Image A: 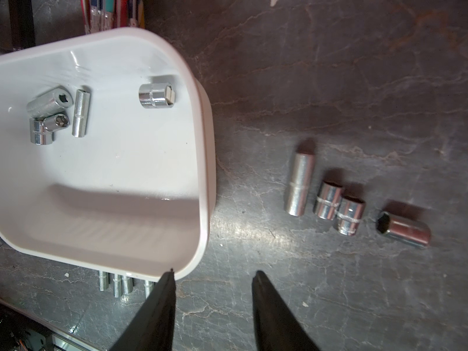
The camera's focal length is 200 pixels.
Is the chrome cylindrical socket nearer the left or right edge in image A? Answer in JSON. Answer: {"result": "right"}
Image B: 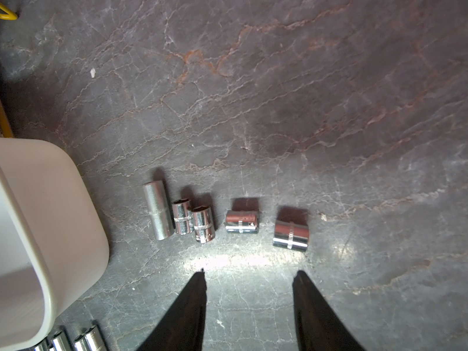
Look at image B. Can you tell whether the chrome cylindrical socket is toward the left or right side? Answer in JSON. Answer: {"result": "left"}
